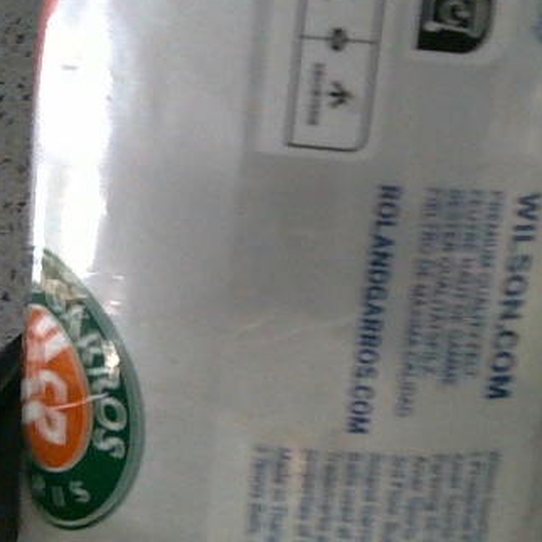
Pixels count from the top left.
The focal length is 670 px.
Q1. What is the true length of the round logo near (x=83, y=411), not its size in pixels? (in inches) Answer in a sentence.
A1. A ruler laid along the round logo near (x=83, y=411) would read about 1.0 inches.

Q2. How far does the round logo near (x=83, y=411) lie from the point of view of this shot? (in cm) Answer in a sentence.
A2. Along the camera's viewing axis, the round logo near (x=83, y=411) is 7.3 centimeters out.

